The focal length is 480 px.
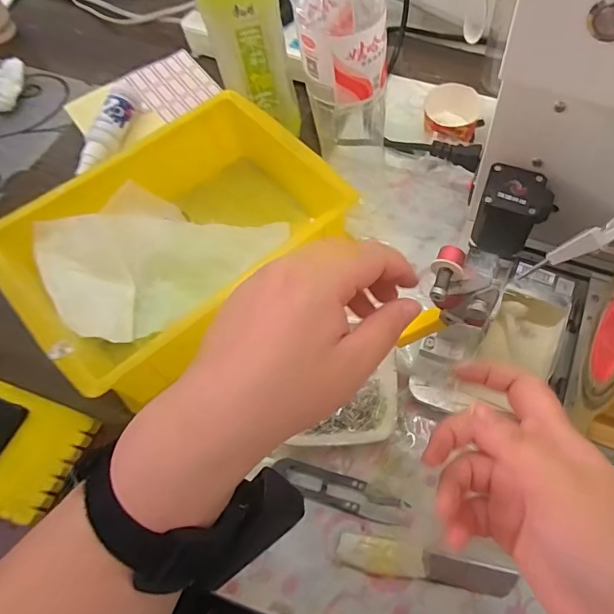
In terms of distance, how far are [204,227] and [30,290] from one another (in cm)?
13.9

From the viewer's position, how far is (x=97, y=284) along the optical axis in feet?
1.40

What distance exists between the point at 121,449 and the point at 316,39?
0.27 meters

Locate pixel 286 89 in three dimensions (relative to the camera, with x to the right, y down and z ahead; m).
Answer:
(-0.015, -0.206, 0.463)

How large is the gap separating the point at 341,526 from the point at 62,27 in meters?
0.67

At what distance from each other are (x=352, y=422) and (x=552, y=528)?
7.66 inches

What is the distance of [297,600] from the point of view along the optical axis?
33.0cm

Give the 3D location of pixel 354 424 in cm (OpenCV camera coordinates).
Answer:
(3.9, 8.9, 36.4)

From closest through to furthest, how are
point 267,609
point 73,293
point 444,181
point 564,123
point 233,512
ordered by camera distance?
point 233,512, point 564,123, point 267,609, point 73,293, point 444,181

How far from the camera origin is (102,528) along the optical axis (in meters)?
0.24

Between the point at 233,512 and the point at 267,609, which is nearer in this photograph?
the point at 233,512

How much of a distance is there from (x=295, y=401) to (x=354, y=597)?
0.19 meters

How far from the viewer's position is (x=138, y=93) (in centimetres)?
56.1

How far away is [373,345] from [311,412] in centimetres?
4.1

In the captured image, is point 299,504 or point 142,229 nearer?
point 299,504

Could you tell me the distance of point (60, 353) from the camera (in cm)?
35.6

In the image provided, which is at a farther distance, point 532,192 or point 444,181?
point 444,181

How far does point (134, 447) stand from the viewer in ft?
0.76

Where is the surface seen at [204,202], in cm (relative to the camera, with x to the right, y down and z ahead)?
(-9.8, -10.6, 51.2)

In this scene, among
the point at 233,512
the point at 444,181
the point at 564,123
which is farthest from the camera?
the point at 444,181

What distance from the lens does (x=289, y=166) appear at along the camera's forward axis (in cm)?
44.1

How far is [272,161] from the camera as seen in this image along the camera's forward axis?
46.4 cm

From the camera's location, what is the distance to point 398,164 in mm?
476
